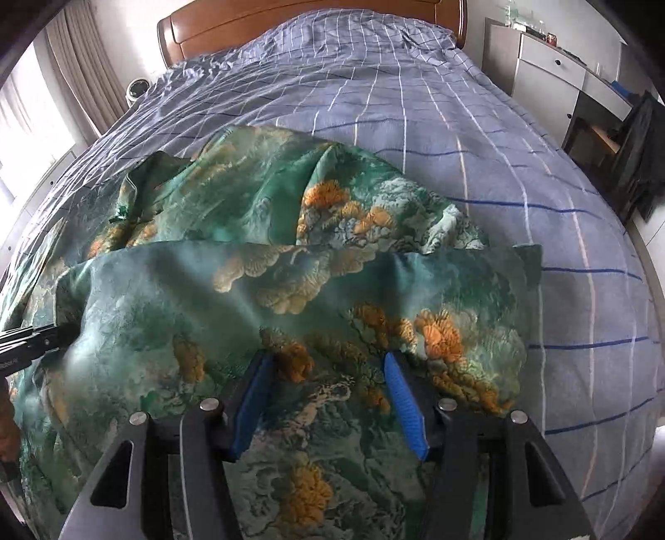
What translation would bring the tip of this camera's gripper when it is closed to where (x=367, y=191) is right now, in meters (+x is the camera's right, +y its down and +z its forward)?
(0.020, -0.089, 0.004)

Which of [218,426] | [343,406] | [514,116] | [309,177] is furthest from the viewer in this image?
[514,116]

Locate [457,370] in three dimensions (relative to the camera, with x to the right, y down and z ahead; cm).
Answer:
(5.3, 3.4, 9.2)

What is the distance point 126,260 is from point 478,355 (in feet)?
0.618

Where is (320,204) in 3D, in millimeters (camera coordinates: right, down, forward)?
(-4, -44, 133)

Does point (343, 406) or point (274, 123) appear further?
point (274, 123)

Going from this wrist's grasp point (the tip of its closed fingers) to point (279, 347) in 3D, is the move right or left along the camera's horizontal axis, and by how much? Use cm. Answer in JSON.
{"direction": "left", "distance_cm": 2.1}

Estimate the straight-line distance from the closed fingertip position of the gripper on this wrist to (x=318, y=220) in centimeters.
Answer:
7.1

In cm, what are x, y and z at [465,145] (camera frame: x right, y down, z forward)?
(13.3, -13.7, 19.5)

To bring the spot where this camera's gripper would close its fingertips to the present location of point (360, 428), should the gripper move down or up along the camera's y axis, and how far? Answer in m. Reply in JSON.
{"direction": "down", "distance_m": 0.020}

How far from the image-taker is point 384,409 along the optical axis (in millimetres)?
96

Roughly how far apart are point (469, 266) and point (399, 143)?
0.151 meters

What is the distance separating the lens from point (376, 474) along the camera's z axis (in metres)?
0.079

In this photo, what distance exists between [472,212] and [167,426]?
0.657 ft

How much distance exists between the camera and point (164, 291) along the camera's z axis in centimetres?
10.9

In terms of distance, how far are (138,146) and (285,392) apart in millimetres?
537

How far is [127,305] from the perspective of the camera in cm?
10.7

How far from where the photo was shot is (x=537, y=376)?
9.8cm

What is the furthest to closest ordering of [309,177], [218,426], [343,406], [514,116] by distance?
1. [514,116]
2. [309,177]
3. [343,406]
4. [218,426]

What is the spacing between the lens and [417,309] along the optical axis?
0.342 feet

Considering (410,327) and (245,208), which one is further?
(245,208)

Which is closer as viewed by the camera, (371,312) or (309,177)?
(371,312)

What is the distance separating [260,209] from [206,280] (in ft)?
0.187

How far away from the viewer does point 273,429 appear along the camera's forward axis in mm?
88

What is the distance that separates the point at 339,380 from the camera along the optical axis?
0.328ft

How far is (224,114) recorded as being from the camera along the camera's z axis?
32.3 centimetres
